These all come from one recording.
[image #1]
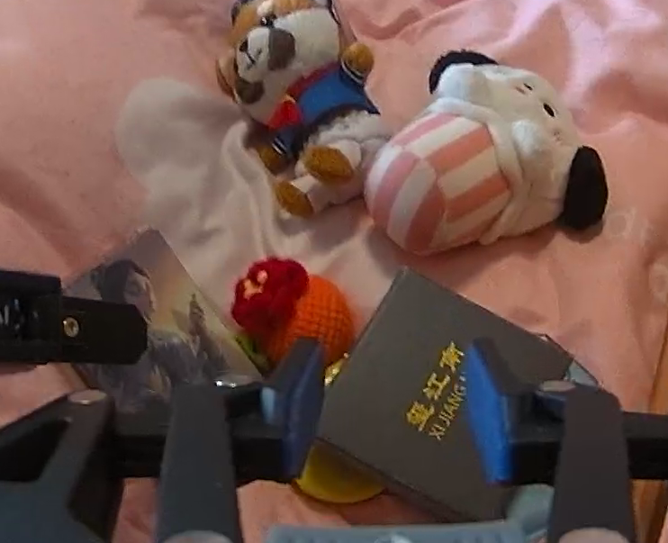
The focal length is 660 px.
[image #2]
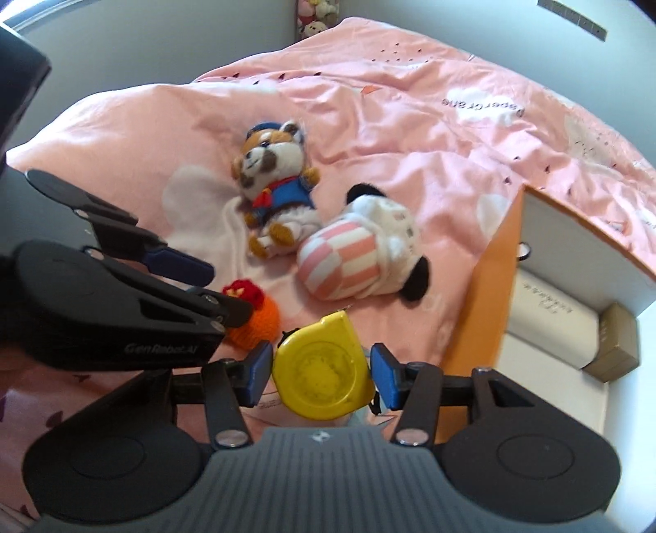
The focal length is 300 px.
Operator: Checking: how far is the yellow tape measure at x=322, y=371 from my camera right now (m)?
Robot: 0.138
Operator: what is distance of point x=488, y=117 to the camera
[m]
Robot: 0.464
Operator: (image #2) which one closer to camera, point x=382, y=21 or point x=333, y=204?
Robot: point x=333, y=204
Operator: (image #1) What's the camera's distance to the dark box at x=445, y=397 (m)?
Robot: 0.238
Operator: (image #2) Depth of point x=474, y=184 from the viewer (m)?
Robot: 0.318
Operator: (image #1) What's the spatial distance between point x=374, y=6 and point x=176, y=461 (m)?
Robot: 0.398
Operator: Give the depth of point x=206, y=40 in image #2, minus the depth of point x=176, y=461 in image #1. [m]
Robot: 1.056
